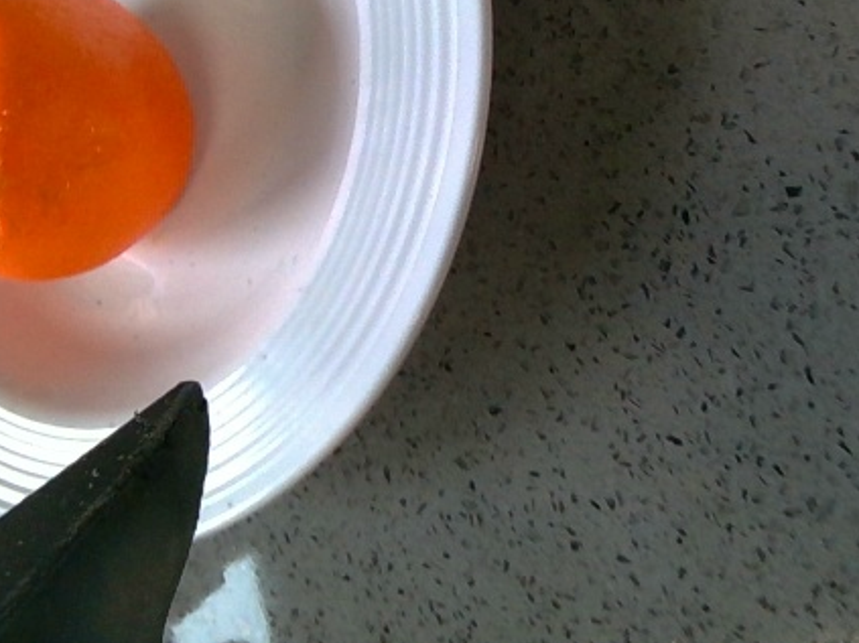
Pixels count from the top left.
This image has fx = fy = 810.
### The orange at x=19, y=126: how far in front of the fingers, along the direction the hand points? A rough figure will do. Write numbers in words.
Eight centimetres

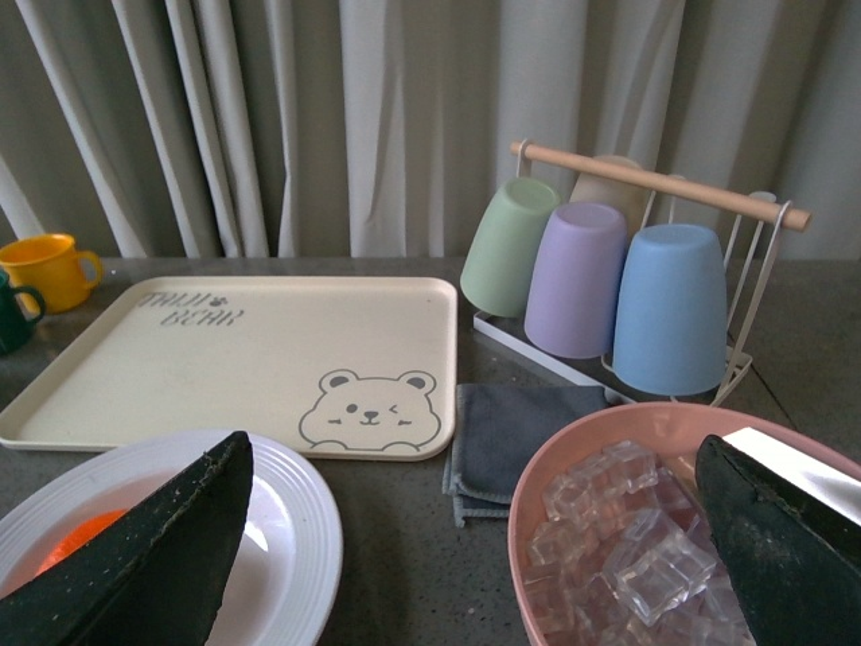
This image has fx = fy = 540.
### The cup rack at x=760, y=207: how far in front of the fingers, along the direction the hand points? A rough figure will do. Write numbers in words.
Twenty-eight centimetres

